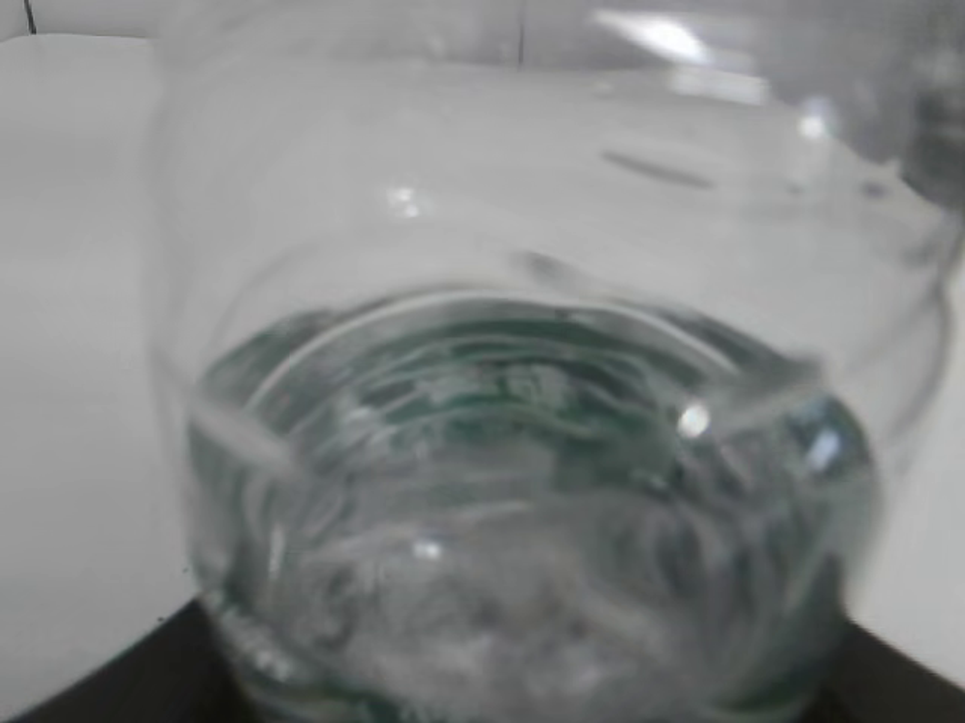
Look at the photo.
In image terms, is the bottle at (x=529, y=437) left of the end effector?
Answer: nope
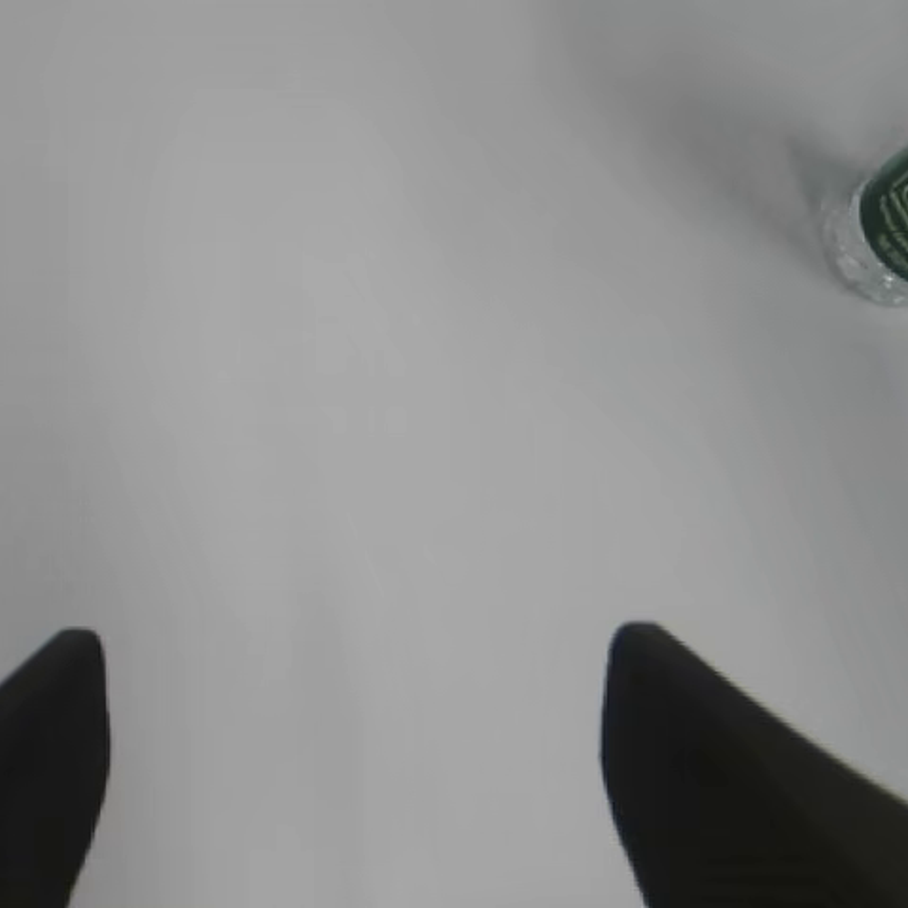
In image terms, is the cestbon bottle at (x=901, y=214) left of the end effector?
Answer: nope
